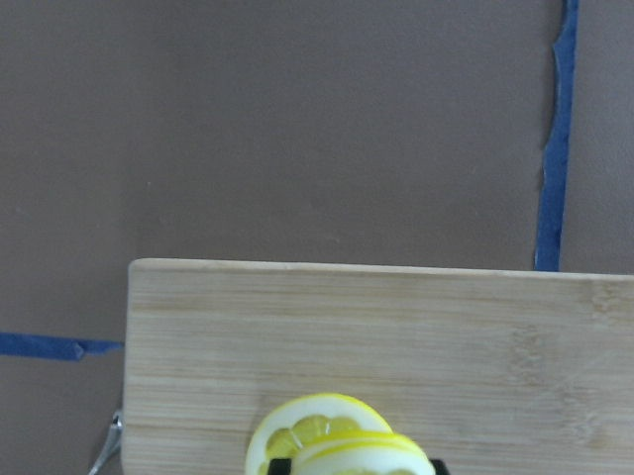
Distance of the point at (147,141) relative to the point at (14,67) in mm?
71
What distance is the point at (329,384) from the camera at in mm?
178
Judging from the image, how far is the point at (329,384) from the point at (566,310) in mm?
95
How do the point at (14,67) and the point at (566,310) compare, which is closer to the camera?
point at (566,310)
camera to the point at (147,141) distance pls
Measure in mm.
203
